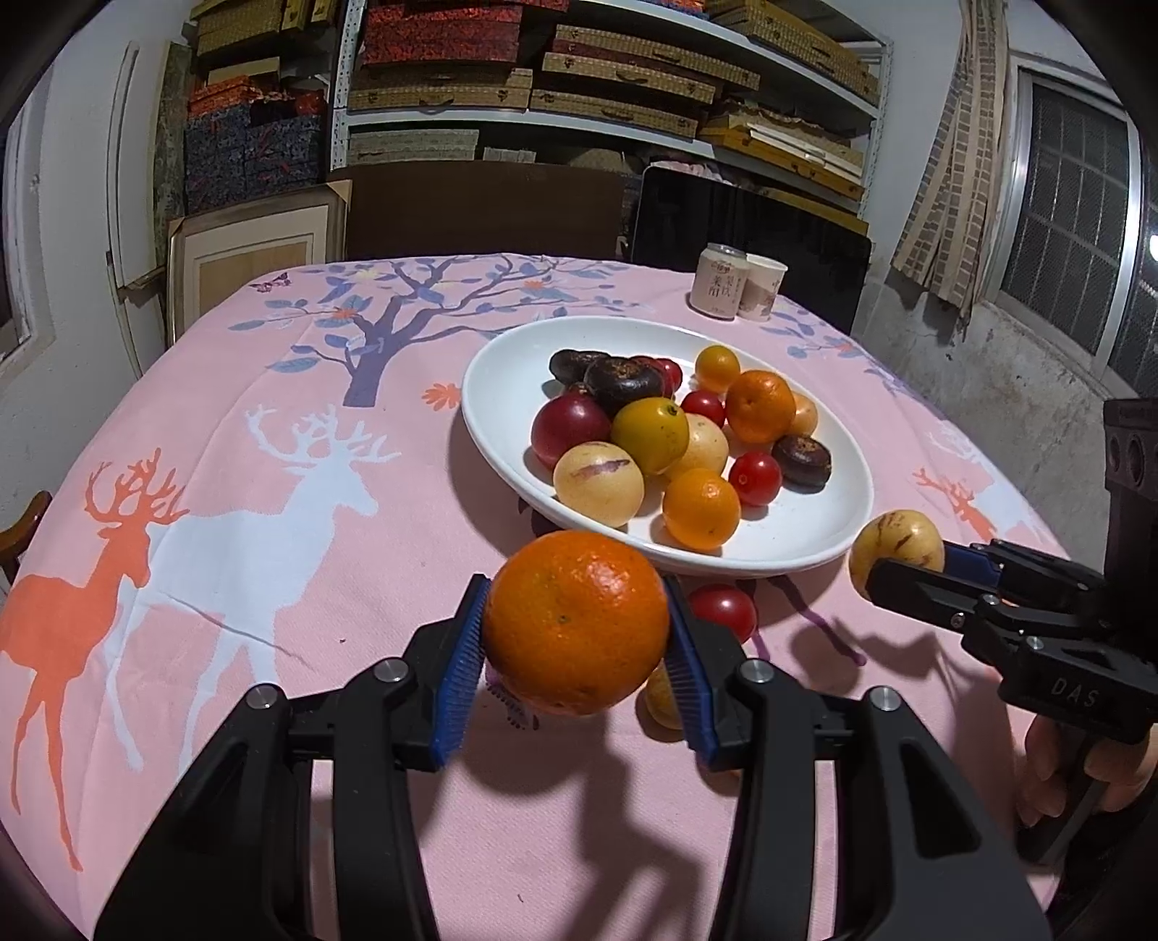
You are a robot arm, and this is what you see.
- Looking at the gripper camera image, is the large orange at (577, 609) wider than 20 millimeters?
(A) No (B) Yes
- B
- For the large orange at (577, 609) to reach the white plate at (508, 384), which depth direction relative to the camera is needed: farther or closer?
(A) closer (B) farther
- B
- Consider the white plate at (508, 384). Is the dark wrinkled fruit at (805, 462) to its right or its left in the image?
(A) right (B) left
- A
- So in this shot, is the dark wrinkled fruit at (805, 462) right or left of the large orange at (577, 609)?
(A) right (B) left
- A
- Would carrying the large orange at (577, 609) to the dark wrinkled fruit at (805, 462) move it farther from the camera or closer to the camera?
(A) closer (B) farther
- B
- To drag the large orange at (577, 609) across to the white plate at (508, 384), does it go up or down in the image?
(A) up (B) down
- A
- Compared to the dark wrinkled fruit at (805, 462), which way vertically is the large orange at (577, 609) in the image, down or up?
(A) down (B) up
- A
